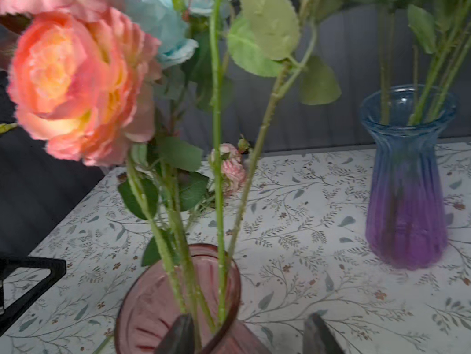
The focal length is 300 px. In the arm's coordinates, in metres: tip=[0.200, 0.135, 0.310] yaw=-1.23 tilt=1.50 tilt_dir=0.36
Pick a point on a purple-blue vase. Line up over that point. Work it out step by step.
Purple-blue vase: at (406, 217)
Spot straight below the gripper: below the image
Gap right in the image: about 0.154 m
Gap up in the image: about 0.230 m
Image right, in the arm's axes = (cos(yaw), sin(yaw)) = (cos(-1.23), sin(-1.23)) = (0.334, -0.942)
Image up, in the arm's axes = (-sin(yaw), cos(yaw)) = (0.942, 0.334)
Move = gap right * image right + gap up * image up = 0.154 * (0.334, -0.942) + 0.230 * (0.942, 0.334) = (0.268, -0.068) m
Goal = tip + move = (0.200, 0.135) + (0.268, -0.068) = (0.468, 0.067) m
Length of the move = sqrt(0.268^2 + (-0.068)^2) = 0.276 m
Lined up before the move (within 0.02 m)? 0.276 >= 0.02, so no
